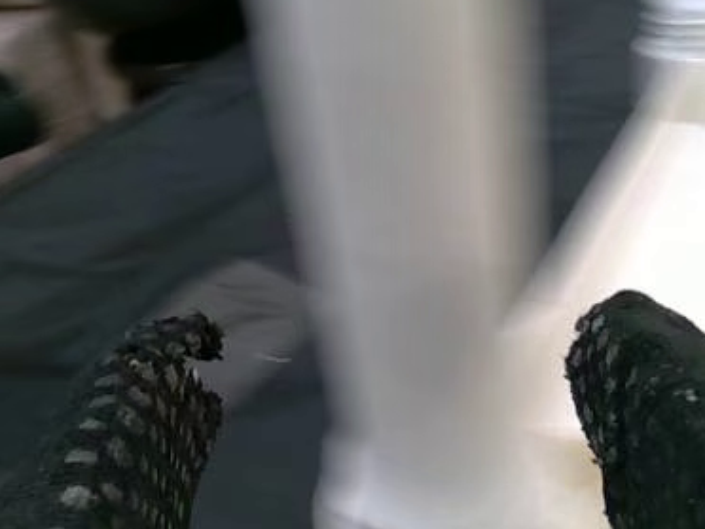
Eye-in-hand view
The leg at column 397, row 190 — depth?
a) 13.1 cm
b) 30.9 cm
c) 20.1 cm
a) 13.1 cm
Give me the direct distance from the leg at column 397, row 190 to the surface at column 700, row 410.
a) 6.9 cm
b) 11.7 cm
a) 6.9 cm
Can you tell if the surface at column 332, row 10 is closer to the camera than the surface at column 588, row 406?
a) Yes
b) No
b) No
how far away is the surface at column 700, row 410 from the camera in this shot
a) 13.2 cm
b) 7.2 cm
b) 7.2 cm
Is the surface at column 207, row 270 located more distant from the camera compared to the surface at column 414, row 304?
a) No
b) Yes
b) Yes
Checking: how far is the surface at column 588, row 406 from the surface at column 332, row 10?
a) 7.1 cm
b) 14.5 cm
a) 7.1 cm
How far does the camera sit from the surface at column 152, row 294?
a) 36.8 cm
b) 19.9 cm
a) 36.8 cm
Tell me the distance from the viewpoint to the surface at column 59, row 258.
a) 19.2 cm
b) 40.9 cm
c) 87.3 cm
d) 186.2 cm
b) 40.9 cm
